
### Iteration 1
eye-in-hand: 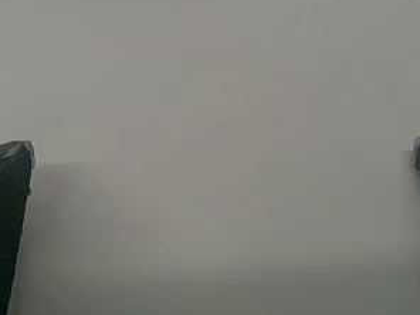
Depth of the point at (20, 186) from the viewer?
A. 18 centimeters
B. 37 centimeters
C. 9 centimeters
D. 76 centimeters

C. 9 centimeters


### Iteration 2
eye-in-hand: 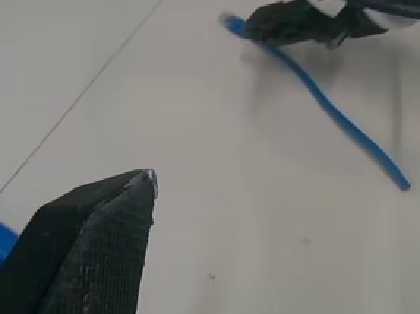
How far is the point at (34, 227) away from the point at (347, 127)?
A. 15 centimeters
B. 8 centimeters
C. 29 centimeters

C. 29 centimeters

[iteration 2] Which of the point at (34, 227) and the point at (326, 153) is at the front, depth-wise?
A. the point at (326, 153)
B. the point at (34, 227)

B. the point at (34, 227)

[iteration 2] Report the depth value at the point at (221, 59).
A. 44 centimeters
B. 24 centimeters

A. 44 centimeters

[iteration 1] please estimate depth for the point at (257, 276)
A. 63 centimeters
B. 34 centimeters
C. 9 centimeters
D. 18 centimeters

C. 9 centimeters

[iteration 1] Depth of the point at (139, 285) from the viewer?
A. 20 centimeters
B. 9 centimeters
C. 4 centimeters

B. 9 centimeters

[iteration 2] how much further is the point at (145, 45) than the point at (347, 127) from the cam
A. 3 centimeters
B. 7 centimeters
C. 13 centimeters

C. 13 centimeters

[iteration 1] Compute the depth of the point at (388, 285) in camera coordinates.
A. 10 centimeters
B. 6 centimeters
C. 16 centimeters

A. 10 centimeters

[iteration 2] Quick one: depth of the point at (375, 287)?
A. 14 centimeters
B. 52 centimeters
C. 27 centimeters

C. 27 centimeters

